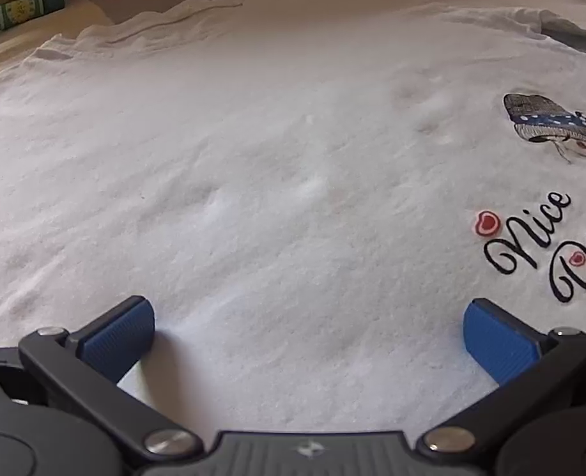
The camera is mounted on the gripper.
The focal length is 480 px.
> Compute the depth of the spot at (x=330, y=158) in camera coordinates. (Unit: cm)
21.3 centimetres
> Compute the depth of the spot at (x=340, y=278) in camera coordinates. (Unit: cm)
16.6 centimetres
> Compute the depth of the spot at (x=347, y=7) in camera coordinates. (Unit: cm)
35.5 centimetres
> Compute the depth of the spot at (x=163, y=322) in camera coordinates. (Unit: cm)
15.4 centimetres
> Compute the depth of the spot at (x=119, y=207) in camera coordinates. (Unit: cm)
19.4 centimetres
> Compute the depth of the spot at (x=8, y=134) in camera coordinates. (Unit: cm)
23.8 centimetres
